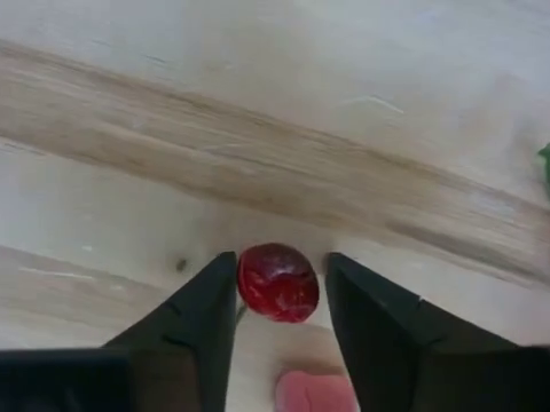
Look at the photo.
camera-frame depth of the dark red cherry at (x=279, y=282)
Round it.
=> About 4 inches
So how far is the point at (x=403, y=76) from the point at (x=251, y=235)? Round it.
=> About 2 inches
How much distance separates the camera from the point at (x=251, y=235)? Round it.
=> About 4 inches
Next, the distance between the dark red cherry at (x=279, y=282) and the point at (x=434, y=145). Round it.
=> About 2 inches
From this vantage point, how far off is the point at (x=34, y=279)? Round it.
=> About 4 inches
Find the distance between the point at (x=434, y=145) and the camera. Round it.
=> About 4 inches
